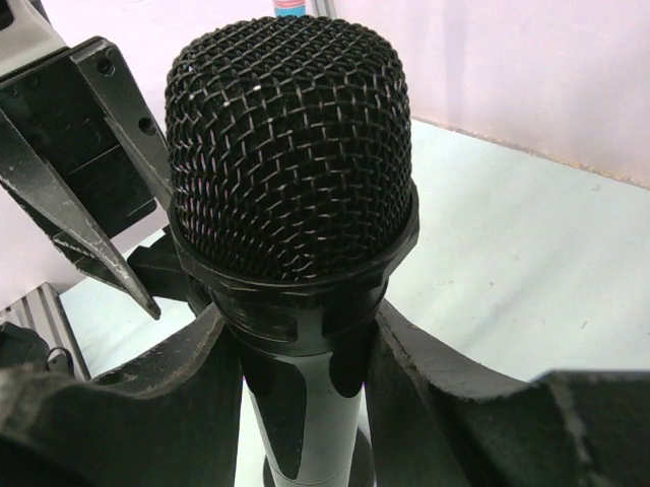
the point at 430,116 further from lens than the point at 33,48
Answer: yes
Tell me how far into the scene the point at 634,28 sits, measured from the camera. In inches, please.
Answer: It's about 20.3 in away.
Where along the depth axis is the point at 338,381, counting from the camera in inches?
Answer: Somewhere near 4.4 in.
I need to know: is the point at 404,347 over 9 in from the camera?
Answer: no
